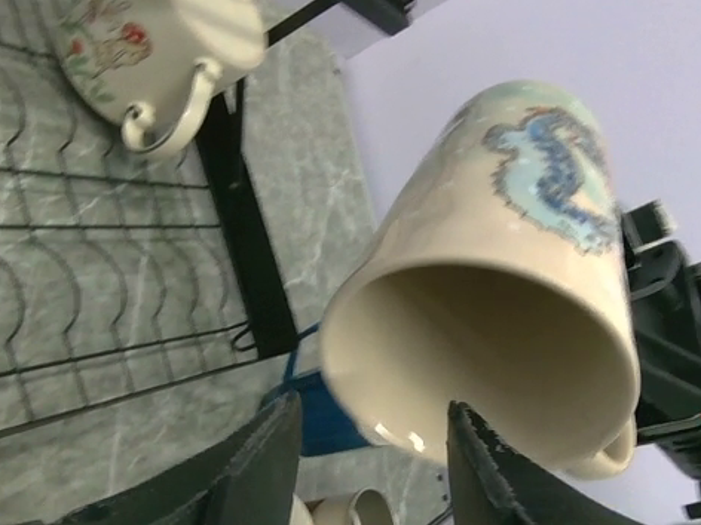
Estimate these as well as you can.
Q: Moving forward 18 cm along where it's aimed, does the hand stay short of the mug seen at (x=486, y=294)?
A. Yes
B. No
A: B.
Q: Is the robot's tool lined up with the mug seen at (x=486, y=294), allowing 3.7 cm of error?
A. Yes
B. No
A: B.
